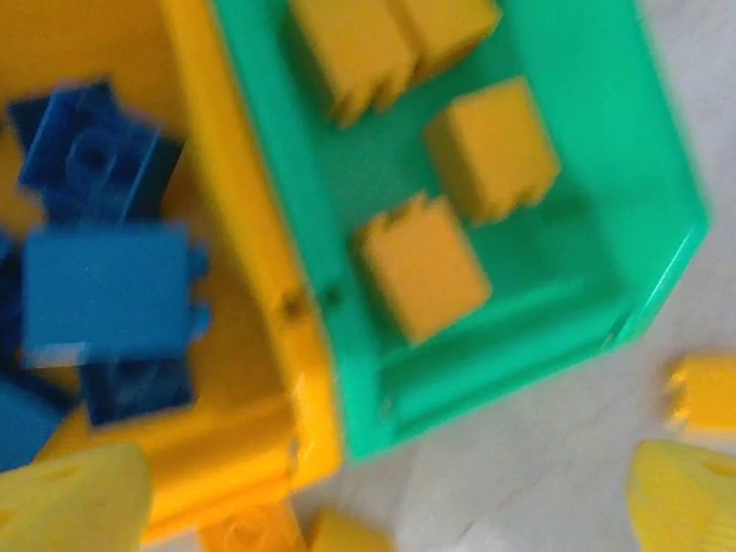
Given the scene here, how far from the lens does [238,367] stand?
0.203 metres

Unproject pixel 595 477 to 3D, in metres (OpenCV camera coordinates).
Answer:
(0.097, 0.086, 0.238)

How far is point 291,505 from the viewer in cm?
21.1

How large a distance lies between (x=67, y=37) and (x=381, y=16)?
0.349 ft

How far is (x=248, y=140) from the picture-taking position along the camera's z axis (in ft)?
0.442

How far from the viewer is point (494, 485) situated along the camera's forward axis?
0.228 metres

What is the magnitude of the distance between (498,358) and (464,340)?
0.017 metres

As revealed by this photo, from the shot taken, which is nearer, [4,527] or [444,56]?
[4,527]

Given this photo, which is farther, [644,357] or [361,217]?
[644,357]

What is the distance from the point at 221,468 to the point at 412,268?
0.276 feet

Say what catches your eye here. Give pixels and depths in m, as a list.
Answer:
- green rectangular plastic bin (641, 101): 0.162 m
- yellow rectangular plastic bin (256, 244): 0.134 m

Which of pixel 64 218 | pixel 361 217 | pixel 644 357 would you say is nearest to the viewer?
pixel 64 218

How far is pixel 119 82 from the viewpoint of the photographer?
19.7 centimetres

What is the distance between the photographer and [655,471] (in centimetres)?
8.5

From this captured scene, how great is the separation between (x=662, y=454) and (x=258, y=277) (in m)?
0.091

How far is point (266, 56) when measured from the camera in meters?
0.135

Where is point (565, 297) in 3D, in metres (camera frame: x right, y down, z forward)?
(0.075, 0.008, 0.211)

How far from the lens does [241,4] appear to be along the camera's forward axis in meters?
0.134
